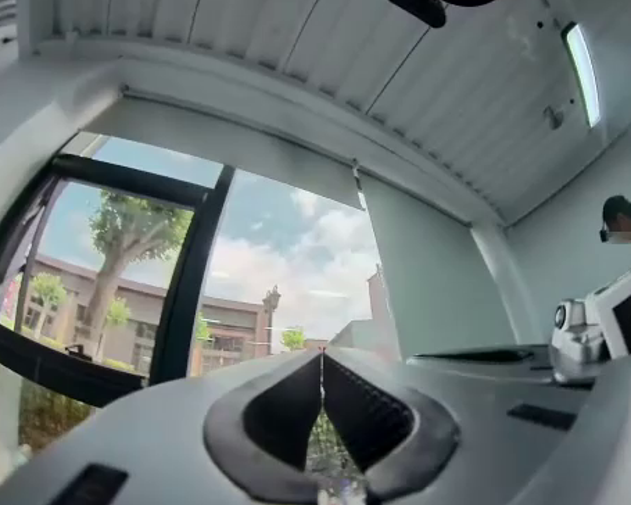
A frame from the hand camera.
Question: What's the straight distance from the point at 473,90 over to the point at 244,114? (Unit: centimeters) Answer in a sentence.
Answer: Between the point at 473,90 and the point at 244,114, the distance is 180.4 centimetres.

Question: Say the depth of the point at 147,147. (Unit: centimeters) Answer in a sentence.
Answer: Measured from the camera, the point at 147,147 is 85.4 centimetres away.

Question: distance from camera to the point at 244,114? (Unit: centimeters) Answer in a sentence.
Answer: From the viewpoint of this photo, the point at 244,114 is 115.3 centimetres away.

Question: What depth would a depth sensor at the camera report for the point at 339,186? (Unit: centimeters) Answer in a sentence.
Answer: The point at 339,186 appears at a camera distance of 126.5 centimetres.

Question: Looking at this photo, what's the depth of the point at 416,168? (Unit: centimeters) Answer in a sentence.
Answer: The depth at the point at 416,168 is 166.8 centimetres.

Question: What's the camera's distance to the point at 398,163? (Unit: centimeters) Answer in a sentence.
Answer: The estimated depth of the point at 398,163 from the camera is 159.1 centimetres.

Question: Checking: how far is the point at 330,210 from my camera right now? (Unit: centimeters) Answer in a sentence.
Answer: The depth at the point at 330,210 is 114.2 centimetres.

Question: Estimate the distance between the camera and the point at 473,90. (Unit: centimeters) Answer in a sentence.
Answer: The depth at the point at 473,90 is 119.4 centimetres.

